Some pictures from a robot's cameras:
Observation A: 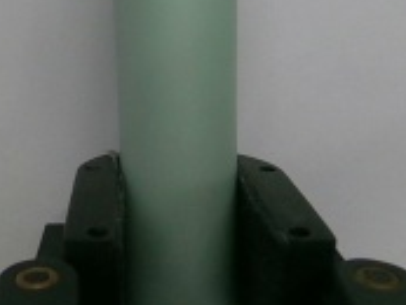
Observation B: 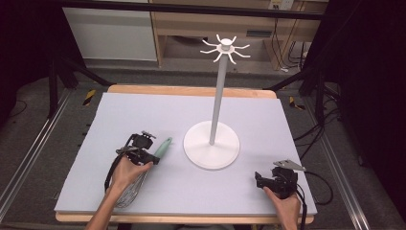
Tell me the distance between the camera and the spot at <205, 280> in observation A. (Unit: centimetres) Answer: About 9.0 centimeters from the camera.
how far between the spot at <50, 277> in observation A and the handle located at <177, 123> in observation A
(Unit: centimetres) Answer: approx 3.5 centimeters
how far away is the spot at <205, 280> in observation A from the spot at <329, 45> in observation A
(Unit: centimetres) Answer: My estimate is 8.3 centimeters.
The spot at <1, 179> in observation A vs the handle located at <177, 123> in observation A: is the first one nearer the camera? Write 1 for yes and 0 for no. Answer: 0
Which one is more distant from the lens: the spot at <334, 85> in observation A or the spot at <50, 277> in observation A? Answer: My answer is the spot at <334, 85> in observation A.
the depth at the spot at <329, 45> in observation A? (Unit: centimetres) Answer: Maybe 14.6 centimeters.
